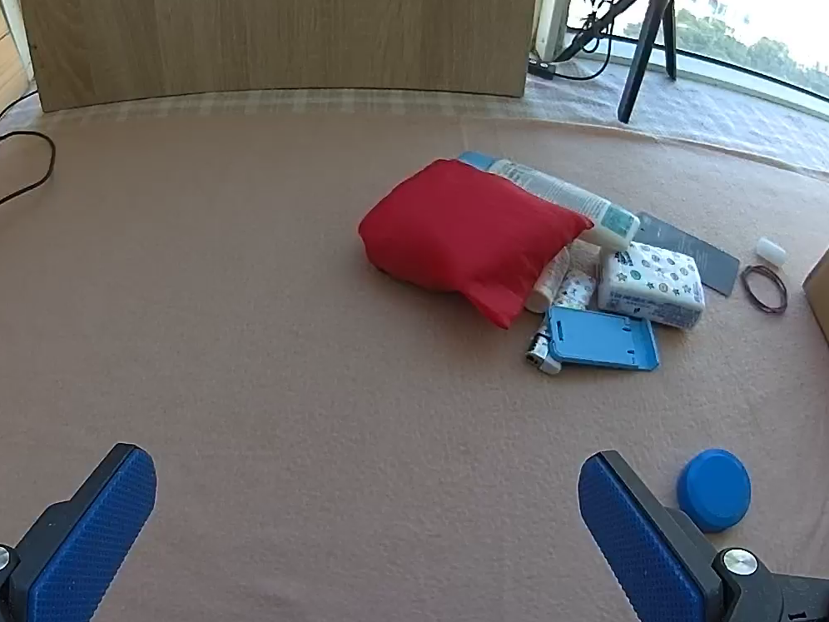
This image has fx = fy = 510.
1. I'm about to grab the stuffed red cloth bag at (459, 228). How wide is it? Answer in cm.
Something like 10.9 cm.
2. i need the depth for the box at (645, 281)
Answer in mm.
The camera is 296 mm from the box at (645, 281).
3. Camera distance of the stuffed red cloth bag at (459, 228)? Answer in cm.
29.9 cm, roughly.
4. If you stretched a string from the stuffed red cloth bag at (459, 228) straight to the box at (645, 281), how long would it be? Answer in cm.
My estimate is 12.8 cm.
